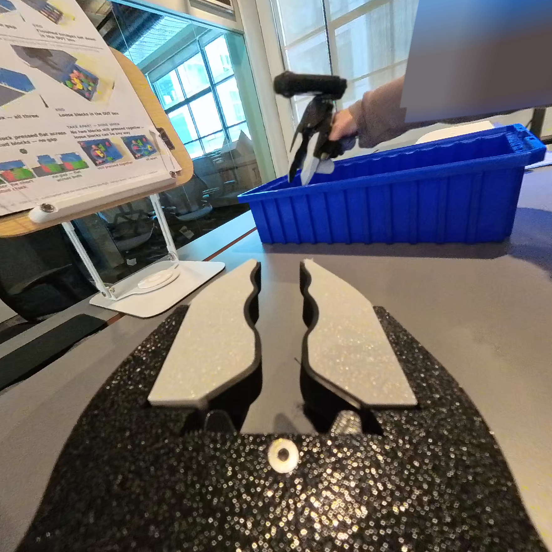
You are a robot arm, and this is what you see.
- From where this photo was taken, how far away is the instruction sheet seen at (54, 93)?
A) 355 millimetres B) 1225 millimetres C) 660 millimetres
- A)
- Where along the depth axis is the grey table seen at (451, 321), counting from the camera?
A) 124 millimetres B) 640 millimetres C) 370 millimetres D) 214 millimetres
- D)
- distance from camera to the white stand seen at (162, 285)?
A) 126 millimetres B) 233 millimetres C) 434 millimetres D) 68 millimetres
- C)
- Tell me the distance from the viewpoint to pixel (504, 353).
A) 357 millimetres B) 176 millimetres
- B)
- Tell me if pixel (161, 246) is farther away than pixel (67, 64).
A) Yes B) No
- A)
- Which is further off, pixel (145, 22) or pixel (136, 236)?
A) pixel (145, 22) B) pixel (136, 236)
- A)
- Is it pixel (288, 287) or pixel (514, 335) that's closer to the camera?
A) pixel (514, 335) B) pixel (288, 287)
- A)
